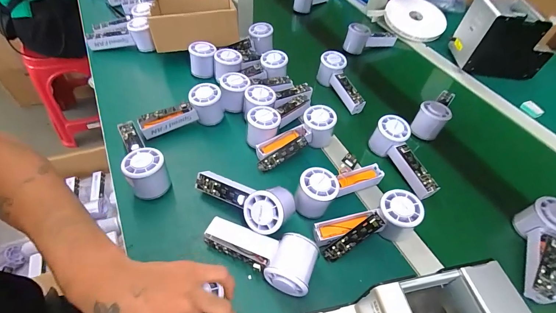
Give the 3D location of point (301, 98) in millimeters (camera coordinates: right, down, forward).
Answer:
(47, -114, 569)

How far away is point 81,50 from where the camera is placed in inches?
46.28

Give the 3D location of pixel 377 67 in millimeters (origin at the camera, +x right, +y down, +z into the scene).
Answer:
(286, -253, 827)

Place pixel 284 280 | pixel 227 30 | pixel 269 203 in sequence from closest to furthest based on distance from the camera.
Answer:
pixel 284 280
pixel 269 203
pixel 227 30

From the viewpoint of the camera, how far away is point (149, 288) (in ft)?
0.868

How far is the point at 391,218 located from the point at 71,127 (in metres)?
1.600

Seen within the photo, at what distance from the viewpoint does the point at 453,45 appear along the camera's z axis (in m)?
0.793

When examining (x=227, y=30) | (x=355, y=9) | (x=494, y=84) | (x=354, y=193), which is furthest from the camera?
(x=355, y=9)

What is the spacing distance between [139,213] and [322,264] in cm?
28.0

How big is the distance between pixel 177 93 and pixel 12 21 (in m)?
0.924

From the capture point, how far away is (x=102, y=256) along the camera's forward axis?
279 mm

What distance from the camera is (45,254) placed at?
10.66 inches

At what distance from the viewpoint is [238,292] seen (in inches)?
14.70

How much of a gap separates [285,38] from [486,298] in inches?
37.25

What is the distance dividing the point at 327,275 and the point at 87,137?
149.1 centimetres

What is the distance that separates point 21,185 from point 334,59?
0.570 meters

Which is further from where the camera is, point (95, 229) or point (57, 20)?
point (57, 20)

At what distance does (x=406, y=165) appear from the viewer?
0.489 m

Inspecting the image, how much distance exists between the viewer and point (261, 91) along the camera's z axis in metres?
0.532

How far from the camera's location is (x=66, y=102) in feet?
5.664

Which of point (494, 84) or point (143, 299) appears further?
point (494, 84)

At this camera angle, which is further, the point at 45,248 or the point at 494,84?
the point at 494,84

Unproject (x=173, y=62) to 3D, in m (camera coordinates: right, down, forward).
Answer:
(-0.245, -0.220, 0.674)
